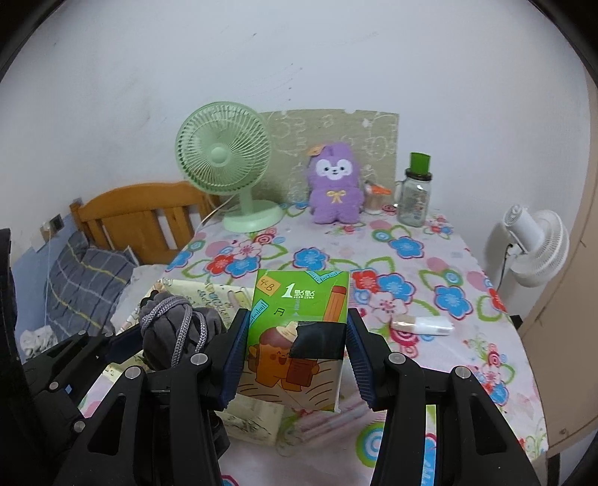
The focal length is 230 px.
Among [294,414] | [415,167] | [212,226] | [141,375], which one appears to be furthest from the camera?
[212,226]

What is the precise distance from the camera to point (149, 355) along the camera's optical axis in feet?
0.367

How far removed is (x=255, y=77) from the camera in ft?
1.617

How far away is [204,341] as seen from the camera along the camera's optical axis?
12.0 cm

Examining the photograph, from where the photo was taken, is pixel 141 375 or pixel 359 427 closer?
pixel 141 375

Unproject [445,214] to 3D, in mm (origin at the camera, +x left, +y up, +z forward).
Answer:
(-499, 141, 648)

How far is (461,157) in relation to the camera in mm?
532

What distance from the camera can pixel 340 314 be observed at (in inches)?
4.09

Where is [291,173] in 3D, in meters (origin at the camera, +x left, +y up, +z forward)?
(0.016, 0.248, 0.659)

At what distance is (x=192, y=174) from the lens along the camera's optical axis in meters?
0.459

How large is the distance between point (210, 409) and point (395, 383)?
65 mm

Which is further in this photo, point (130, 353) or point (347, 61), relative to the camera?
point (347, 61)

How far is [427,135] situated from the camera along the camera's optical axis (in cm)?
52.3

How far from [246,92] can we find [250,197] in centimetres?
31.7

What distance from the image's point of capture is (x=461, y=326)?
11.39 inches

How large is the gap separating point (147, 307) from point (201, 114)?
0.419 metres

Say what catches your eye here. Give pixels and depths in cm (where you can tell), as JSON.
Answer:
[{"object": "green tissue pack", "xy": [299, 329], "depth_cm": 10.2}, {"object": "green fan", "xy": [224, 157], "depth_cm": 42.1}, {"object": "purple plush toy", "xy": [336, 183], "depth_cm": 54.2}, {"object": "glass jar", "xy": [415, 194]}]

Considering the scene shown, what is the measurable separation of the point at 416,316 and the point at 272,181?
1.832 ft
